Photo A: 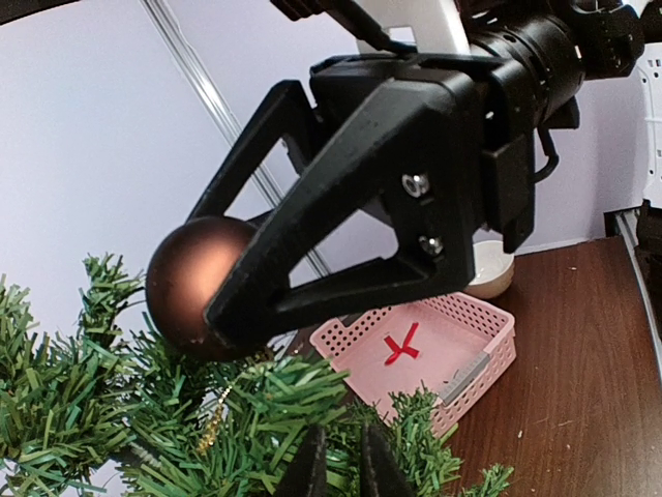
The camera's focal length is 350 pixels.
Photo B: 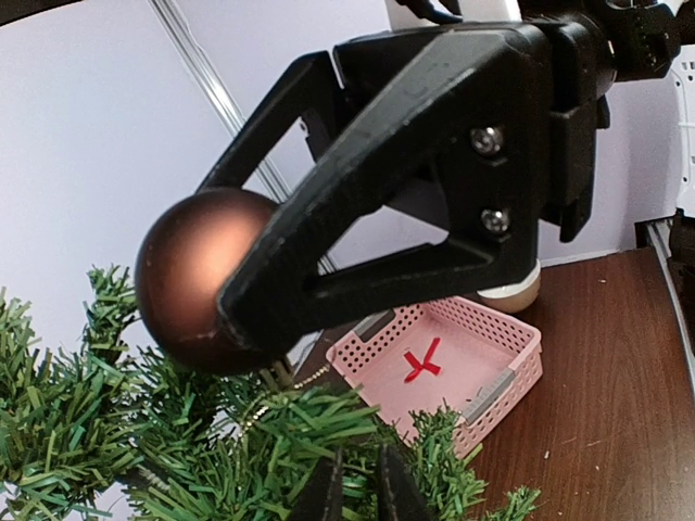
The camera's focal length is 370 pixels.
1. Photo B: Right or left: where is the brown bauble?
left
